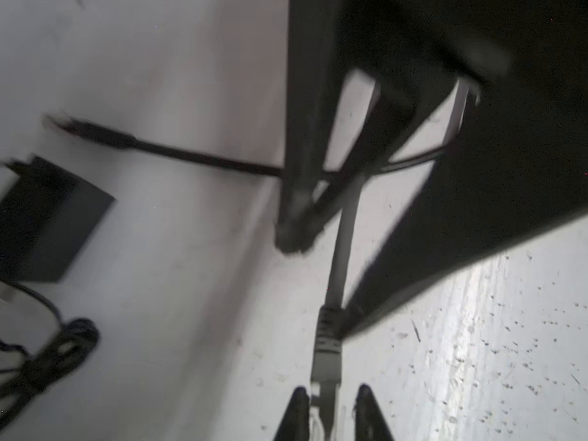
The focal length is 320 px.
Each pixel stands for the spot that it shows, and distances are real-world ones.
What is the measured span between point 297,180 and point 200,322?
4.63 inches

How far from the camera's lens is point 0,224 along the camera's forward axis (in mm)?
156

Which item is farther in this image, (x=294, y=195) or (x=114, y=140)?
(x=114, y=140)

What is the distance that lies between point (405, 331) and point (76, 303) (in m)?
0.17

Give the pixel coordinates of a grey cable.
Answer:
(344,235)

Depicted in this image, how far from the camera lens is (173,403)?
0.566ft

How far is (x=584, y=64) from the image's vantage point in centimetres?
3.7

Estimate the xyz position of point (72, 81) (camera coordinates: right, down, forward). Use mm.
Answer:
(-128, -77, 205)

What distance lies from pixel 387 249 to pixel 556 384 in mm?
179

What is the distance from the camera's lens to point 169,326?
0.18m

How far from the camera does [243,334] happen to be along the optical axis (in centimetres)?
17.7

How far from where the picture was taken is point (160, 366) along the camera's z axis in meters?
0.18

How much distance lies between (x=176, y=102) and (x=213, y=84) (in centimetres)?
2.4

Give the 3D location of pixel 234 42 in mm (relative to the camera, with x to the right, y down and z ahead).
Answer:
(-36, -105, 208)

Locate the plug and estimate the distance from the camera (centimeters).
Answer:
(323, 434), 8.3 centimeters

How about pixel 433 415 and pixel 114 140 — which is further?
pixel 114 140

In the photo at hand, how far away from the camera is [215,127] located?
198 mm

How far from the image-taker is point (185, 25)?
21.0 cm

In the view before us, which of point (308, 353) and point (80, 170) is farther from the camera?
point (80, 170)
